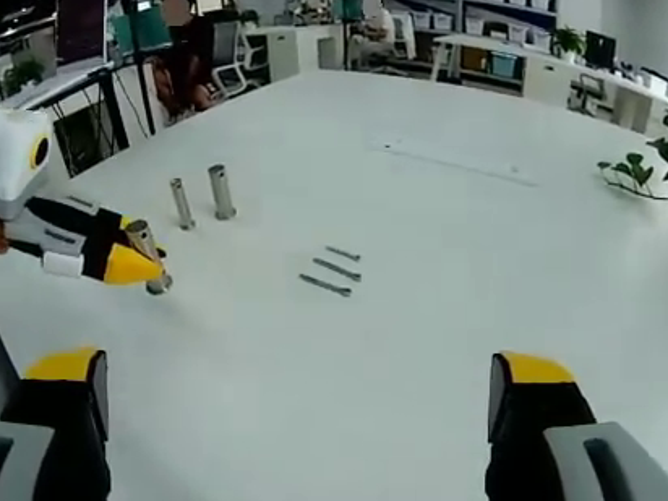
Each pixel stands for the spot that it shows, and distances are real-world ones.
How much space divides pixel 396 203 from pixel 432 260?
0.11 m

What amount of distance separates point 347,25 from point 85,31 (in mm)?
3674

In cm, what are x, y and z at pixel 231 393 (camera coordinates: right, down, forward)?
(-7.1, 10.7, 22.9)

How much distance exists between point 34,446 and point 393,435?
27.3 centimetres

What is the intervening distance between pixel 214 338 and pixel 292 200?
0.22m

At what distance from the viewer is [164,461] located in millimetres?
180

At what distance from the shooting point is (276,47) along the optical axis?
120.70 inches

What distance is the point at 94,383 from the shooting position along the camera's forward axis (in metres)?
0.05

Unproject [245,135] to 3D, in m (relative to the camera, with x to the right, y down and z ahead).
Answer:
(-0.165, -0.217, 0.609)

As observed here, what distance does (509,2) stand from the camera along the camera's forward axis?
129.58 inches

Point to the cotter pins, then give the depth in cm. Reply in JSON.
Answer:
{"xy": [334, 269], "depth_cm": 33.2}

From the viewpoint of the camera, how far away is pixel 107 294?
0.29m

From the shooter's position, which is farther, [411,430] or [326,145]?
[326,145]

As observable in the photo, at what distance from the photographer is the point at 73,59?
0.56 metres

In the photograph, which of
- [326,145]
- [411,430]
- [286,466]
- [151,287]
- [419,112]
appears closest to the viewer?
[286,466]

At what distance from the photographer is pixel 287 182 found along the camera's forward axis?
0.46 meters

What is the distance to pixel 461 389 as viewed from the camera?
23.0 centimetres
